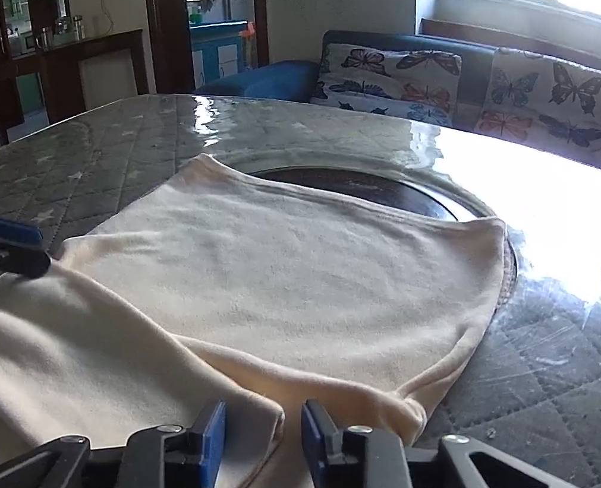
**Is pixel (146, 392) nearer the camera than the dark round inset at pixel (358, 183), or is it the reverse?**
Pixel (146, 392)

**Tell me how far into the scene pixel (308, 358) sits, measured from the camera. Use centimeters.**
21.1 cm

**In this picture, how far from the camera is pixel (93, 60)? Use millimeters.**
2676 mm

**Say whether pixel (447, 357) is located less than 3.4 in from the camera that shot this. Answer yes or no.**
No

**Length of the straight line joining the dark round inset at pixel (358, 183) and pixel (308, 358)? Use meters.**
0.235 m

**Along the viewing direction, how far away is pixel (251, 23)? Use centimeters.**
365.7 cm

